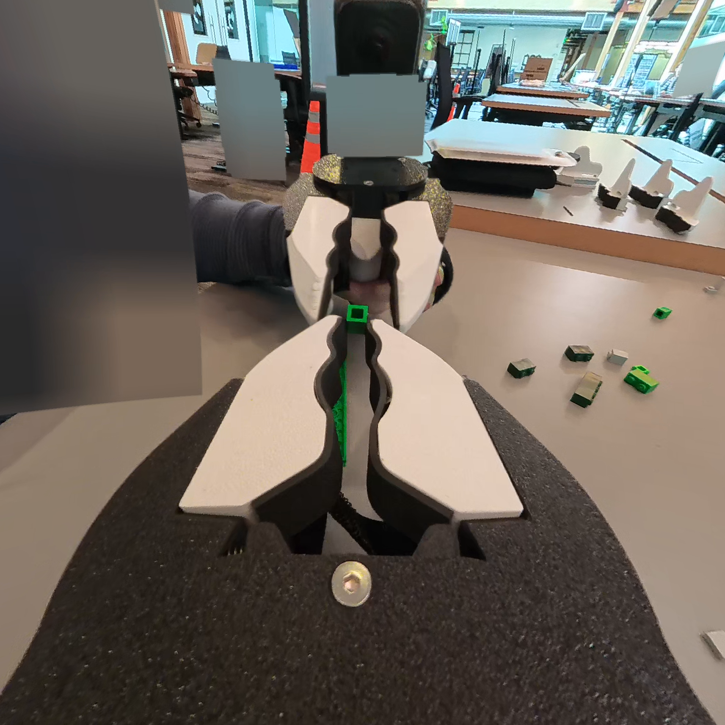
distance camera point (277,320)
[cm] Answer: 28.4
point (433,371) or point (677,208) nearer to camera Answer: point (433,371)
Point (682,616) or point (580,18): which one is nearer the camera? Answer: point (682,616)
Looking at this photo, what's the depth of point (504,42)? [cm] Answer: 467.1
